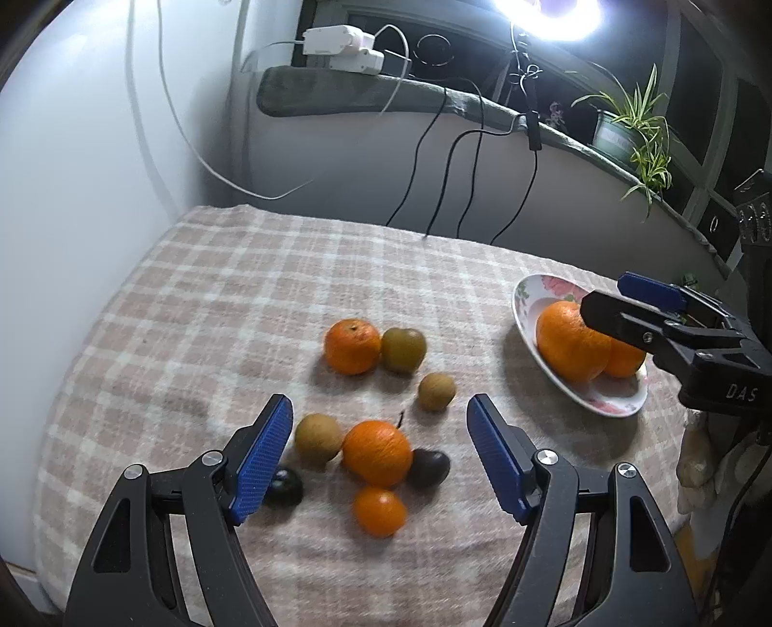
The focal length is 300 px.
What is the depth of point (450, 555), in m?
0.120
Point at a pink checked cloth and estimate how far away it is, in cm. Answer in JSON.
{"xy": [270, 299], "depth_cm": 23.7}
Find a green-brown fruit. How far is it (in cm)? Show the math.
Position in the image: (403, 350)
Endpoints: (402, 374), (405, 328)
Span in pixels = sqrt((405 - 402)^2 + (374 - 328)^2) = 46 px
True span: about 3.2 cm
Distance from the camera = focal length * true span / span in pixels = 300 * 3.2 / 46 = 20.9 cm
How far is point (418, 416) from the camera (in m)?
0.185
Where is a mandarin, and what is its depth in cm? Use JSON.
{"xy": [352, 346], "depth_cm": 18.7}
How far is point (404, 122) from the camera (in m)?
0.378
